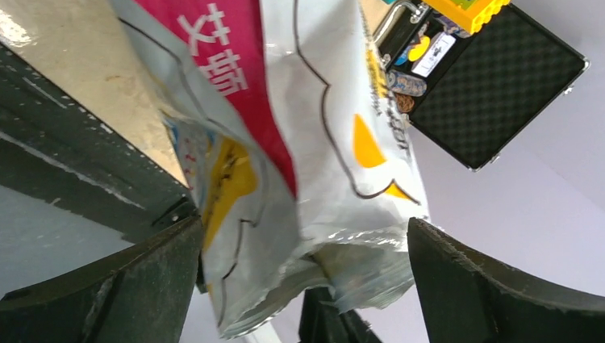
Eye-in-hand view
Given the spot at pixel <479, 18> and the spot at pixel <153, 244>, the farther one from the lens is the spot at pixel <479, 18>.
Going straight from the spot at pixel <419, 255> to the spot at pixel <33, 85> covers 35.3 cm.
Of the spot at pixel <107, 51> and the spot at pixel <419, 255>, the camera is closer to the spot at pixel <419, 255>.
Relative to the camera, the spot at pixel <518, 247> sits at a depth of 81.0 cm.
In camera coordinates, the spot at pixel <50, 341> has a depth of 6.6 cm.
The image puts the spot at pixel <33, 85> at a depth of 31.4 cm.
